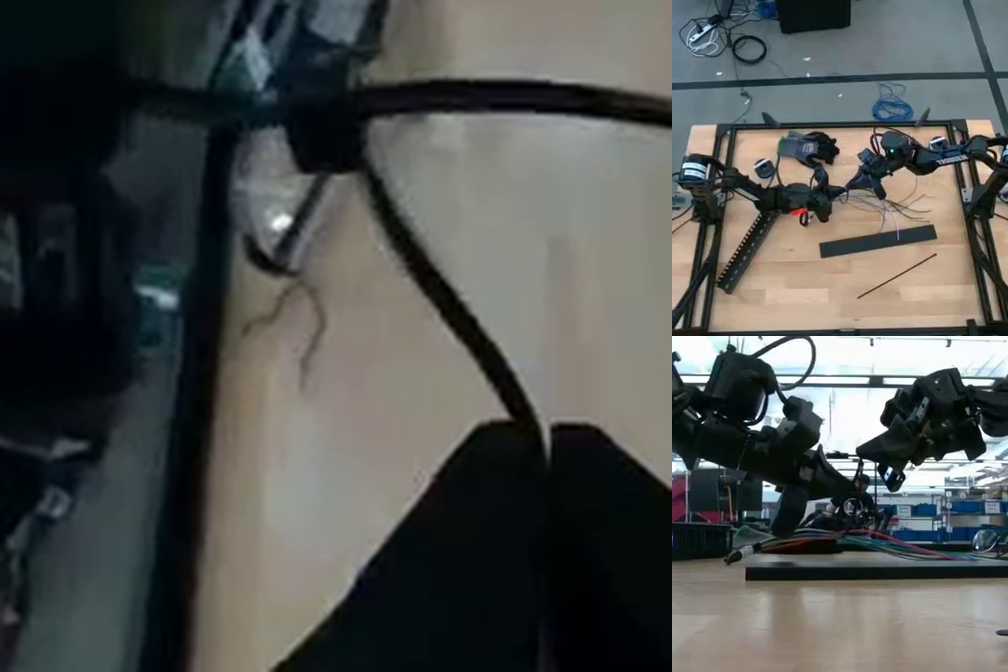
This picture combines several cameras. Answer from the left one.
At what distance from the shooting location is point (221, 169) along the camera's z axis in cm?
58.9

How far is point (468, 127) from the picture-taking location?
383mm

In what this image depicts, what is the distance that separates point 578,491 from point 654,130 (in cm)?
21.7

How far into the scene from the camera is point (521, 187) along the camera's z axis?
33.8 centimetres

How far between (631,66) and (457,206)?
0.264 ft

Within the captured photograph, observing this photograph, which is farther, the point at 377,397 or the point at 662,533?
the point at 377,397

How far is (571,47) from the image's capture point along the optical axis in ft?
1.117

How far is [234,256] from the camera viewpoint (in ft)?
1.804

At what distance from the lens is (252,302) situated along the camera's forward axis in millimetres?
509

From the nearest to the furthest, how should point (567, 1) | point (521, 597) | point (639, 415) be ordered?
1. point (521, 597)
2. point (639, 415)
3. point (567, 1)

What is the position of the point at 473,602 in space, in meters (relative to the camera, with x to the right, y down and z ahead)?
(0.008, 0.015, 0.071)

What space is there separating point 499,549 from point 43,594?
3894 millimetres

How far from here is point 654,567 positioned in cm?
7.6

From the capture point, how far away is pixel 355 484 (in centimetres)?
36.7

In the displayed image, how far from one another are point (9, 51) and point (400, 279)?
0.308 meters

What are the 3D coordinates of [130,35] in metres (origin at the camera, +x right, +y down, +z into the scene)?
(-0.015, -0.022, 0.092)

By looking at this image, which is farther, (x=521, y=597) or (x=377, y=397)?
(x=377, y=397)

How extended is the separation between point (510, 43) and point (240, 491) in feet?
0.605

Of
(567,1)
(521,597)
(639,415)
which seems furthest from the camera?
(567,1)

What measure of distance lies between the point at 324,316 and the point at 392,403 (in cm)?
8.1

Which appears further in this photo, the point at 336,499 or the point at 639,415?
the point at 336,499

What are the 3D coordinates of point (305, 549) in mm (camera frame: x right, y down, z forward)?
(-8, 64, 382)

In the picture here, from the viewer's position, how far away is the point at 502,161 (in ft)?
1.158
